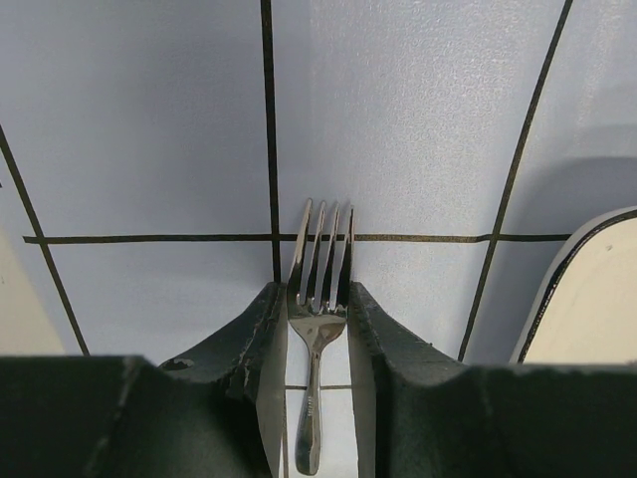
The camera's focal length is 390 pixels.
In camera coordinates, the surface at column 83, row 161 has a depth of 0.124 m.
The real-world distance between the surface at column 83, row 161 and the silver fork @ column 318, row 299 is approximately 0.091 m.
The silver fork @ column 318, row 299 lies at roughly 0.144 m from the camera.
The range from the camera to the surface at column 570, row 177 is 0.135 m.
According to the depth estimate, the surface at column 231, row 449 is 0.061 m from the camera.
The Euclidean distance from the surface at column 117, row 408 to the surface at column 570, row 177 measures 0.152 m.
